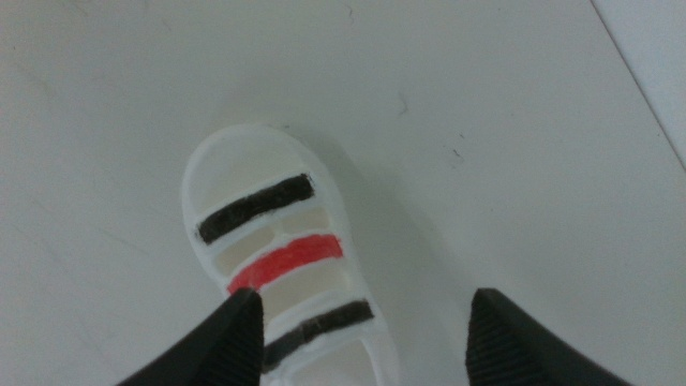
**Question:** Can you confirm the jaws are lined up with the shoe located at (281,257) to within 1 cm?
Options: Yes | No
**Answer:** No

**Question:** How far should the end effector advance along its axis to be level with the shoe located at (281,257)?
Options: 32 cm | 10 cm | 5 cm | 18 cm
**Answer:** 5 cm

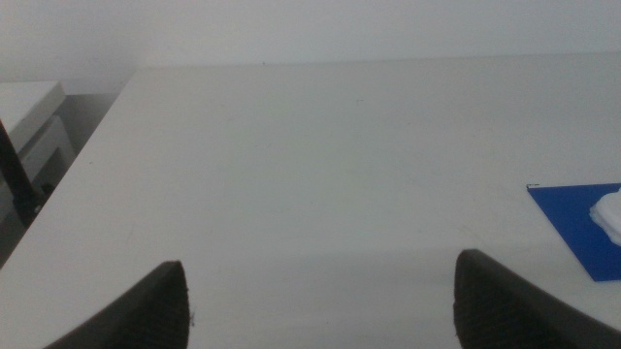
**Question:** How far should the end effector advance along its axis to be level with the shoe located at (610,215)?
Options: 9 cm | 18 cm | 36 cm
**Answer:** 18 cm

